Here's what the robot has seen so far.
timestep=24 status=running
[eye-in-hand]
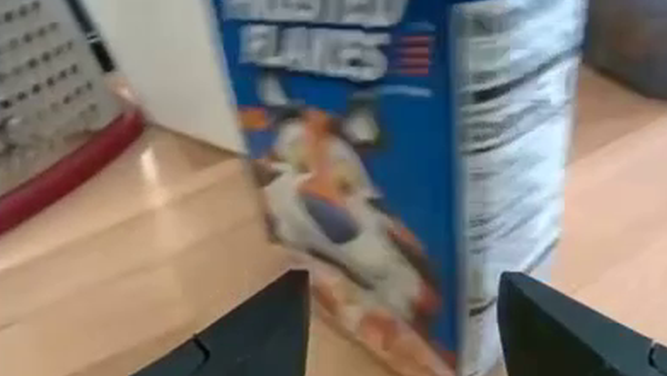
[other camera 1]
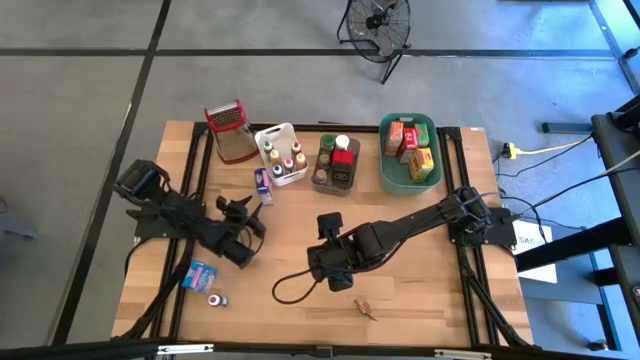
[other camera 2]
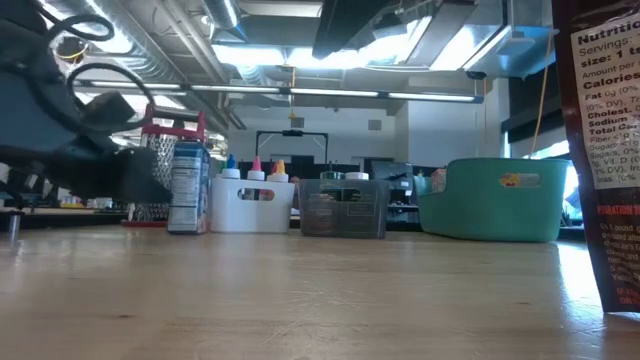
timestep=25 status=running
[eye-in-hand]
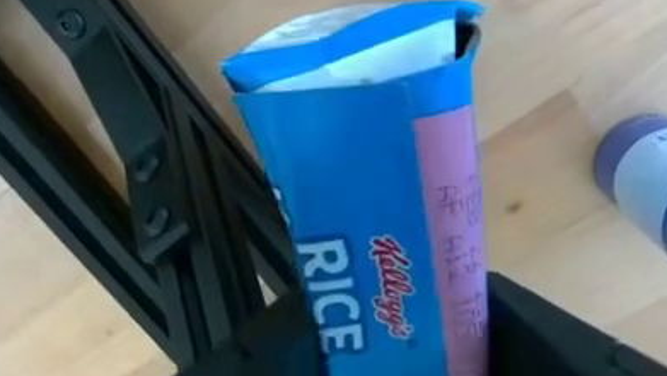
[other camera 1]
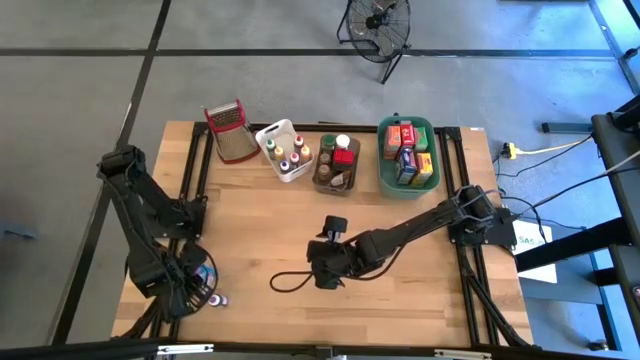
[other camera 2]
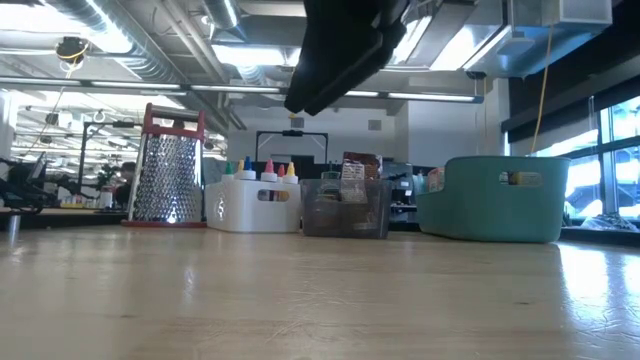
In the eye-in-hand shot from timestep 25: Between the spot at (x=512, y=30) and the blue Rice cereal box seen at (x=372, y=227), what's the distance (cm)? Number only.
13.7
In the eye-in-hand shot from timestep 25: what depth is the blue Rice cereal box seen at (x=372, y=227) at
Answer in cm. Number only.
7.8
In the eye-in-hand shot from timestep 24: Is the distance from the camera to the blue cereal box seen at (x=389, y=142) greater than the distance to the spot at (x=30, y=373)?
No.
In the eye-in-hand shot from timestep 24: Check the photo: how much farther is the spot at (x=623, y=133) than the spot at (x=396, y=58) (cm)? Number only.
14.0
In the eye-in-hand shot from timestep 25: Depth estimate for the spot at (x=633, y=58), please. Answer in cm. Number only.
18.6
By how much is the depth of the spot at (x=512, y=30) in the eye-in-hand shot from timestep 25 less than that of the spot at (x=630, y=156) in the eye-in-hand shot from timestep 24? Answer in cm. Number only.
2.9
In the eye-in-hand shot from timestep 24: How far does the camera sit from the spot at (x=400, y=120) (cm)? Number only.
9.6
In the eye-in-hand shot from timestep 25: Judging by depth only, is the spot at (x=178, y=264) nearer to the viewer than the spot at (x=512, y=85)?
Yes.
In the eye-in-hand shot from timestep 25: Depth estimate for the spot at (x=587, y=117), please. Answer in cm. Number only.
19.4
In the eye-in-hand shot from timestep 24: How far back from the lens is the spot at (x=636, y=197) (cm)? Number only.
19.7
